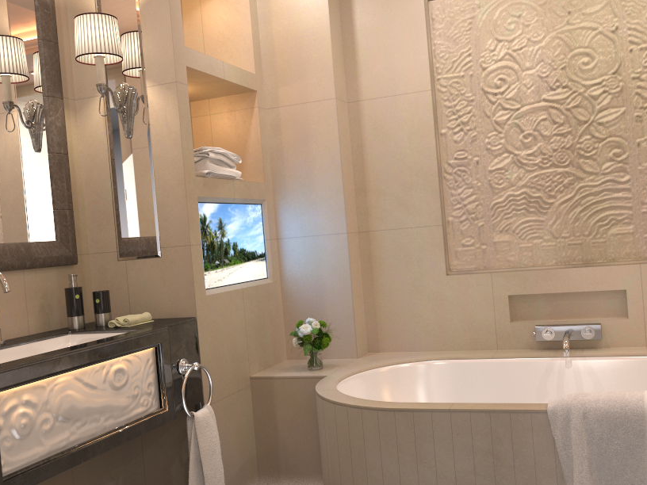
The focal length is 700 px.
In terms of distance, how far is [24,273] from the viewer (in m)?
2.64

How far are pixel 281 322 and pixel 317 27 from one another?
1433 mm

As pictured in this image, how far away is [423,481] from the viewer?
2.30 metres

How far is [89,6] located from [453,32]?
63.1 inches

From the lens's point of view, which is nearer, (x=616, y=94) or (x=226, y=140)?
(x=616, y=94)

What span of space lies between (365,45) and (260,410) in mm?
1797

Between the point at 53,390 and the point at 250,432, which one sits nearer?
the point at 53,390

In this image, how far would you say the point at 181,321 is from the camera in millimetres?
2673

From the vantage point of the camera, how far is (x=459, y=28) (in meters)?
3.27

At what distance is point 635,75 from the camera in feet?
9.80

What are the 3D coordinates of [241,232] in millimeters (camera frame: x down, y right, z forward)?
(-45, -370, 3195)

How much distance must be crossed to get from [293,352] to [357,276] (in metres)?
0.49

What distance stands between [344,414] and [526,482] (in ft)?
2.14

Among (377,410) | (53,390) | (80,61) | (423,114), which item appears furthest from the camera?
(423,114)

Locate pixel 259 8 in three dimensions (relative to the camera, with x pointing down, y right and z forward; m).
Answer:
(-1.15, -0.31, 3.47)

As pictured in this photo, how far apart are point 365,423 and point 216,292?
35.2 inches

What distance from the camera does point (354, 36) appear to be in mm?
3441

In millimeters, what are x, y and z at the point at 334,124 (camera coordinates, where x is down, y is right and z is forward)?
(-562, 52, 3340)

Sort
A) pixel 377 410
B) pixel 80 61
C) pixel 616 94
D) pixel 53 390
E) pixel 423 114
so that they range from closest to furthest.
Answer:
pixel 53 390 → pixel 377 410 → pixel 80 61 → pixel 616 94 → pixel 423 114

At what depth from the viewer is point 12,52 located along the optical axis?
265 centimetres

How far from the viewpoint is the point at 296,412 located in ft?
10.0

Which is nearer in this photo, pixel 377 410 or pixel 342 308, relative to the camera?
pixel 377 410

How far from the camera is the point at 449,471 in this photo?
7.41ft
